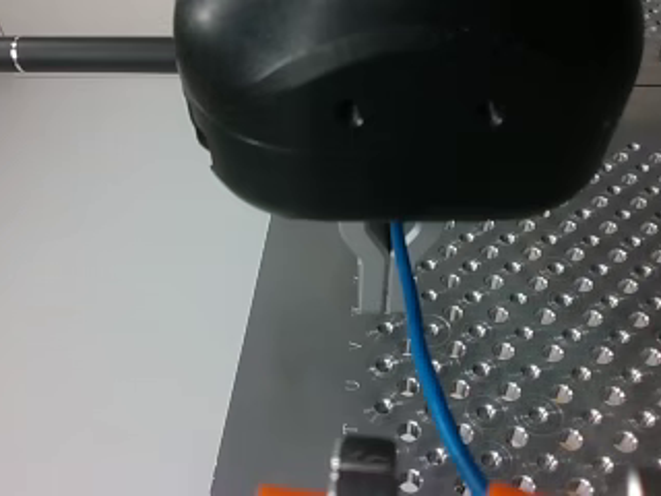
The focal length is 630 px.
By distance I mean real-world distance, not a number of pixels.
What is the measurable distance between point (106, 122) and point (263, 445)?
0.290 m

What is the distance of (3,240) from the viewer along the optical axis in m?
0.351

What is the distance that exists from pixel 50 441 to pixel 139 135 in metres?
0.228

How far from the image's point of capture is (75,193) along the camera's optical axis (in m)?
0.380

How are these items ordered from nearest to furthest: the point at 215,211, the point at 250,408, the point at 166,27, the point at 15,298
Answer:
1. the point at 250,408
2. the point at 15,298
3. the point at 215,211
4. the point at 166,27

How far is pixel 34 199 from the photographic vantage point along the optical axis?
37.8cm

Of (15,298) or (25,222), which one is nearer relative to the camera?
(15,298)

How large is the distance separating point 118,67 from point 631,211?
16.62 inches

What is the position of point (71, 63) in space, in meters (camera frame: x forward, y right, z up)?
(0.545, -0.221, 0.157)

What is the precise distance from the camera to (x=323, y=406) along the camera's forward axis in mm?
249

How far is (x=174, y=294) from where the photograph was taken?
1.033 feet

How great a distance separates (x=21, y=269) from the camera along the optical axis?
0.333 m

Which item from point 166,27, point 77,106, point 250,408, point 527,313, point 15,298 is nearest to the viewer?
point 250,408

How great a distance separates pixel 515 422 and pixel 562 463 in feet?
0.072

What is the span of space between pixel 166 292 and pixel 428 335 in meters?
0.134

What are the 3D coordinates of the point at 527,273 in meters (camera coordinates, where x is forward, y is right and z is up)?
(0.295, 0.093, -0.012)

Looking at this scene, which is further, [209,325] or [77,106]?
[77,106]

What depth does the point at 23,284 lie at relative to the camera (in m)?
0.326

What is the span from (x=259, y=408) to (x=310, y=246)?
0.094 m

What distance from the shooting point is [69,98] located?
0.473 metres

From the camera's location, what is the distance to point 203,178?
0.386 m

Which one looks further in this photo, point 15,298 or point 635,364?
point 15,298

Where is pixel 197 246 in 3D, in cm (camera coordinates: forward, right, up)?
(34.0, -7.2, 0.0)
